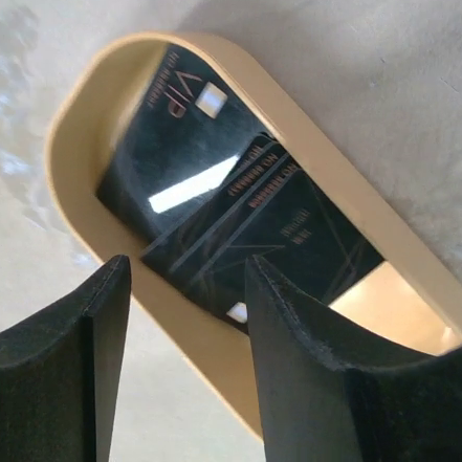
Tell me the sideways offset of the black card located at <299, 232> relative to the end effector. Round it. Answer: right 0.05 m
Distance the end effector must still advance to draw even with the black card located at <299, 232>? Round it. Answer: 0.03 m
